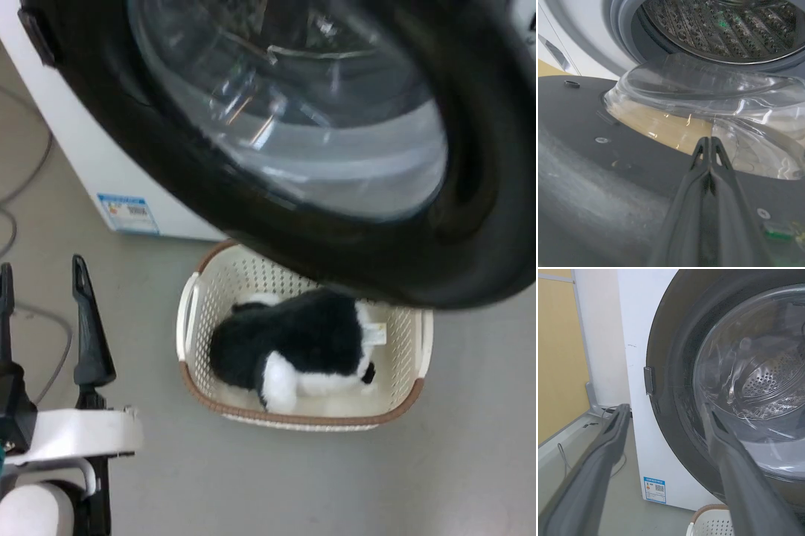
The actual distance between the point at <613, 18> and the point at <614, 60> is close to 12.4 cm.
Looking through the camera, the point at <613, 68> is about 38.7 cm away.
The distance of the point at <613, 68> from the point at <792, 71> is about 34.1 cm.
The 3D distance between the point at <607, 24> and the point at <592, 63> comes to 14.7 cm.
